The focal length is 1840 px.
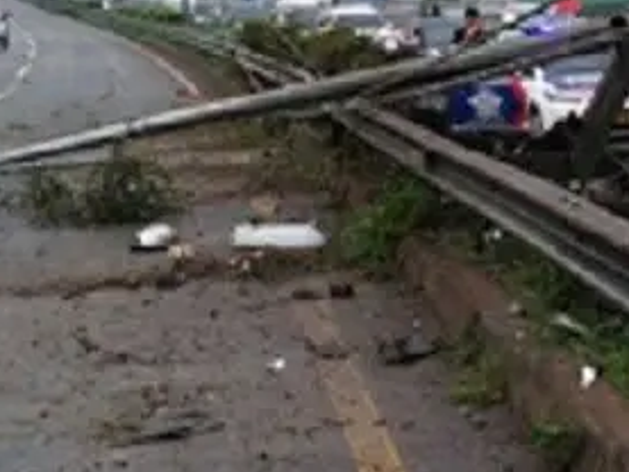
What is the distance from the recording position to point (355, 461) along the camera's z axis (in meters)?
6.51

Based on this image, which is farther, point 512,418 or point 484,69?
point 484,69

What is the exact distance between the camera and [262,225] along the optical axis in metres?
12.6

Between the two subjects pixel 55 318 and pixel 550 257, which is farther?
pixel 55 318

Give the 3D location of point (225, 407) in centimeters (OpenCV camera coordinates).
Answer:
(-35, 69, 748)

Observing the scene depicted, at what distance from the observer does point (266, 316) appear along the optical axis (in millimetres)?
9652

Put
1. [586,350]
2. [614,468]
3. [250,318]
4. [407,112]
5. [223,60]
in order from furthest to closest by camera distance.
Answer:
[223,60], [407,112], [250,318], [586,350], [614,468]

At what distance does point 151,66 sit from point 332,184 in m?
30.1

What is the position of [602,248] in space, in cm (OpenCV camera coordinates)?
(104, 5, 664)

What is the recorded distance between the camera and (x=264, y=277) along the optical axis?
35.7 feet

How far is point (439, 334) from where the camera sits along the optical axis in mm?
8811

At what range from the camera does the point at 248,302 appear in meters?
10.1

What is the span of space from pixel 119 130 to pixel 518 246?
210 inches

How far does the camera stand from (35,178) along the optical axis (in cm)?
1485

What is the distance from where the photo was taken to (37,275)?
11347 millimetres

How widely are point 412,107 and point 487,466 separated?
609 cm

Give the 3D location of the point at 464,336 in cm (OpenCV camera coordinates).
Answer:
(67, 45, 822)

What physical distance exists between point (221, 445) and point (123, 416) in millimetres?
686

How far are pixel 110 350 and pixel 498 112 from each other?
36.6ft

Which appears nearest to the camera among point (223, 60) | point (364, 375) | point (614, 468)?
point (614, 468)

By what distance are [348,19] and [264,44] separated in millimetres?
15605

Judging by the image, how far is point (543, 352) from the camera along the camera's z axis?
7011 millimetres

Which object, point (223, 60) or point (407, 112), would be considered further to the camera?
point (223, 60)
